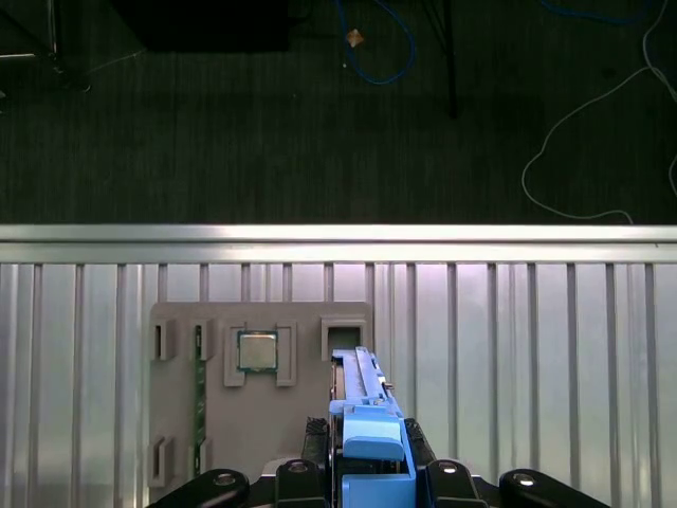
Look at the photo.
I want to know how far the processor chip at (257, 349) is from the camera. -> 14.8 inches
Kindly provide the distance between the spot at pixel (359, 58) and the holder block at (191, 423). -> 45.5 inches
What's the camera's distance to the holder block at (191, 423)? -> 15.1 inches
how far apart the processor chip at (257, 349) and the spot at pixel (591, 381) -> 12.7 inches
